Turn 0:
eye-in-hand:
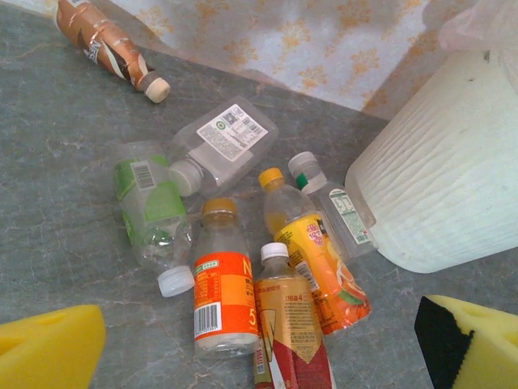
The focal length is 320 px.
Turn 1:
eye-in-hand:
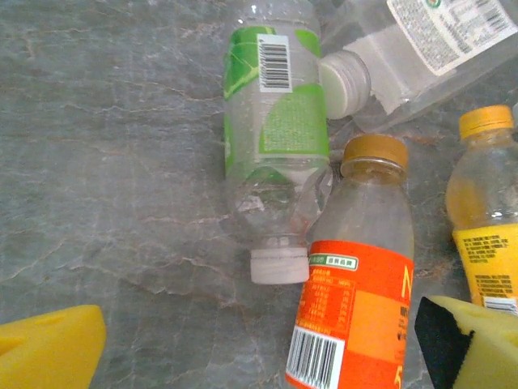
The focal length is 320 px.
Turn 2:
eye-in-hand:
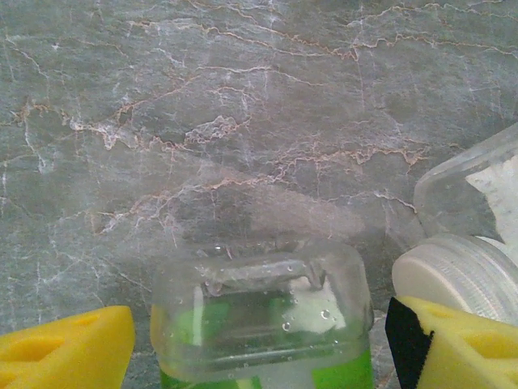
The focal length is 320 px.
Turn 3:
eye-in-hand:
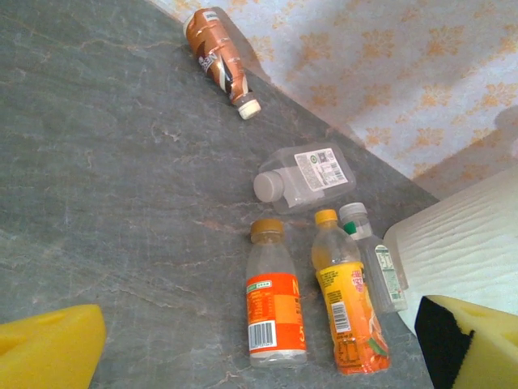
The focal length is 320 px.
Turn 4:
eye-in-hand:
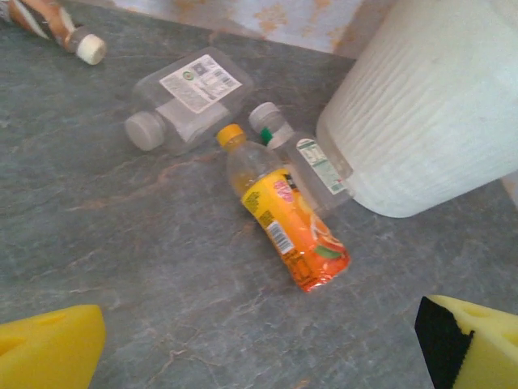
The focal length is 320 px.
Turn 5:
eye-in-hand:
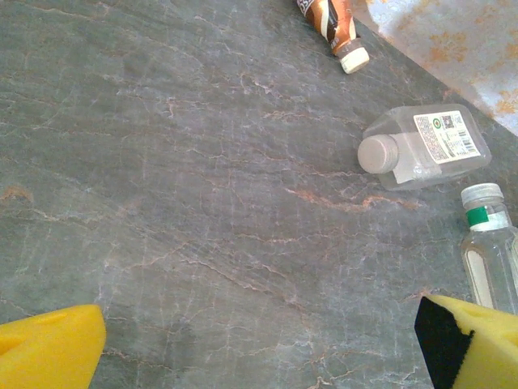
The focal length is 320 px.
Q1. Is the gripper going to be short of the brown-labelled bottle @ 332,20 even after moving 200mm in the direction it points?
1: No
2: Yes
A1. 2

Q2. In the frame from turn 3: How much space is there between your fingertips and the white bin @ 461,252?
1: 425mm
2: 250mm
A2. 1

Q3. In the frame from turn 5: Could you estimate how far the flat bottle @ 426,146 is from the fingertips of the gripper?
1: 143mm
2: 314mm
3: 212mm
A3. 2

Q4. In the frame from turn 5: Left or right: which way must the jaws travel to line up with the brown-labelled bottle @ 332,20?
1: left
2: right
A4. 2

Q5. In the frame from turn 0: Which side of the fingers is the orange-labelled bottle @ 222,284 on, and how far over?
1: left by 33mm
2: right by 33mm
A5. 1

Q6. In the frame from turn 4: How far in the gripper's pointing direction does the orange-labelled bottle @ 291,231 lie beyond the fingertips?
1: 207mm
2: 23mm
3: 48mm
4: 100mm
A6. 1

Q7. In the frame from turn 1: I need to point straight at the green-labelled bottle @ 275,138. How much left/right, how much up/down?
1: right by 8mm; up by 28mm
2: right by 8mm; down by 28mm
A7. 1

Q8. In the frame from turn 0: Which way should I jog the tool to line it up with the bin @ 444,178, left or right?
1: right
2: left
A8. 1

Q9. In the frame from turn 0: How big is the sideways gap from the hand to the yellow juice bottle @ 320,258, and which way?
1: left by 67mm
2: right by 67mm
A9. 2

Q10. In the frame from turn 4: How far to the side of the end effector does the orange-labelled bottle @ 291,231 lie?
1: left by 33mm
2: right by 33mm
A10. 2

